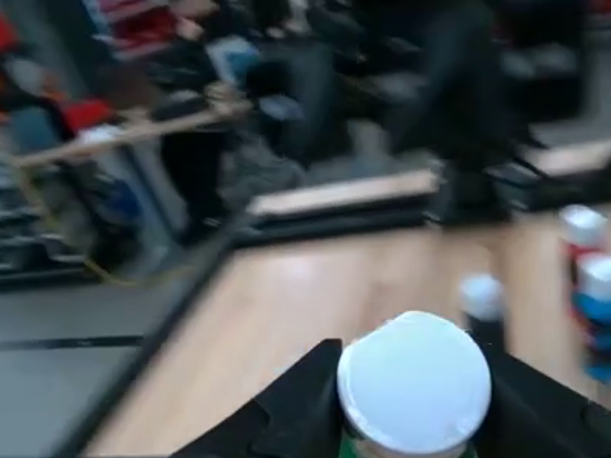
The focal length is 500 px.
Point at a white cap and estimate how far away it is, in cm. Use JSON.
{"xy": [412, 372], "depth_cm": 8.6}
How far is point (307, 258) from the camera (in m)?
0.681
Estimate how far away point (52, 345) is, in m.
2.399
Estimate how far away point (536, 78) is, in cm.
24.0
